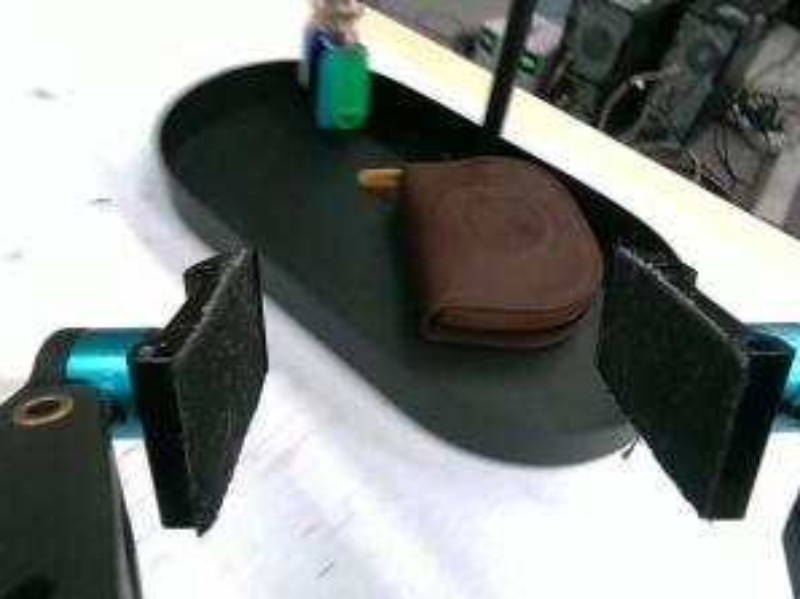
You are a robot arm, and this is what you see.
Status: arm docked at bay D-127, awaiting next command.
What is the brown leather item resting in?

The brown leather item is resting in a black tray with rounded ends.

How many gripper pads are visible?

Two pads.

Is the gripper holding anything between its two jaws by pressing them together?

No, the jaws are open and apart.

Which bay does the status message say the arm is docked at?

The arm is docked at bay D-127.

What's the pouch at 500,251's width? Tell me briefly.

Somewhere near 86 millimetres.

